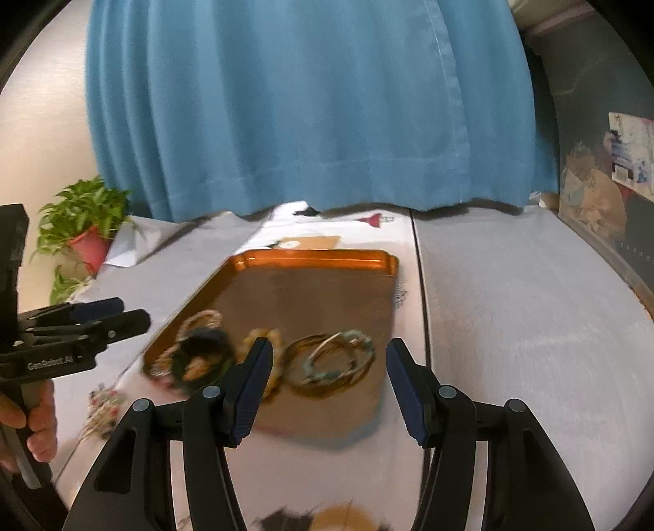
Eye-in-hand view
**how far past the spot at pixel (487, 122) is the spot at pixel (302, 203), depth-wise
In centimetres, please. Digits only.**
27

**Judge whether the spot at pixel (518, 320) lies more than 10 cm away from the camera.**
yes

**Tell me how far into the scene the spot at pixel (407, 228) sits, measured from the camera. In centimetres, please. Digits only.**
42

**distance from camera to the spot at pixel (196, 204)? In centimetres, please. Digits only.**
61

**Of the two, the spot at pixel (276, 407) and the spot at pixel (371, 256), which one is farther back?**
spot at pixel (371, 256)

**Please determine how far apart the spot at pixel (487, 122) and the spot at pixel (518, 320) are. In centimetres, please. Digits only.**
37

